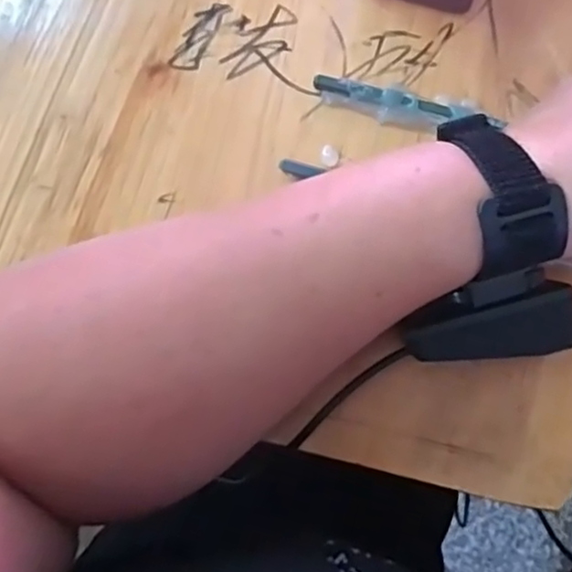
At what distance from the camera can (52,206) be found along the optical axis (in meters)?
0.318

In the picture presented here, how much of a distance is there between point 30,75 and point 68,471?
20.3 centimetres

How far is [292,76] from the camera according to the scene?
31.9 cm

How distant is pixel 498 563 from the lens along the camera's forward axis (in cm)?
92.1

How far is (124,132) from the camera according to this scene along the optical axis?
0.322 metres

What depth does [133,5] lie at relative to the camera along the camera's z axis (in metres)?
0.335

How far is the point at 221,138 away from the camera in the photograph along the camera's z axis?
31.5 cm

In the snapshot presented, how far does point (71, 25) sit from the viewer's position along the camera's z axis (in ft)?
1.110

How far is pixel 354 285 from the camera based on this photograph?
8.88 inches

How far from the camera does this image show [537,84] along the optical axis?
30.5cm

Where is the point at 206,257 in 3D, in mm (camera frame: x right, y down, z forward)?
(-26, -11, 231)

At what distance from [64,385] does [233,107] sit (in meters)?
0.158

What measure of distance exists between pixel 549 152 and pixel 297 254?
10.2cm

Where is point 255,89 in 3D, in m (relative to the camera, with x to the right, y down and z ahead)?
(-0.014, -0.098, 0.320)

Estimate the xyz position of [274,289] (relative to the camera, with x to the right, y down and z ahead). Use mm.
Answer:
(-3, 0, 227)

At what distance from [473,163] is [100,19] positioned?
0.215 meters

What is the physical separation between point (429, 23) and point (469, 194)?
14.2 centimetres

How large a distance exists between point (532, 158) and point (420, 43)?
119 mm
